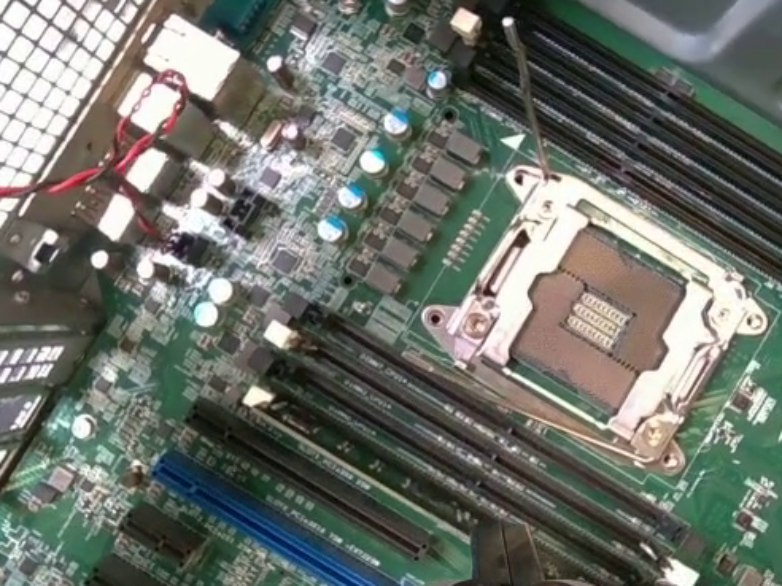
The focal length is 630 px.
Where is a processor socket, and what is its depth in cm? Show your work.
Location: (595, 323)
Edge pixels: (489, 258), (701, 387)
Span in the image = √((701 - 489)² + (387 - 258)²) = 248 px
Actual span ≈ 8.4 cm
Distance = focal length · actual span / span in the image = 630 · 8.4 / 248 = 21.3 cm
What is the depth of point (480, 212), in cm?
21.6
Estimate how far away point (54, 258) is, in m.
0.190
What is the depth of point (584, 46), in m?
0.213
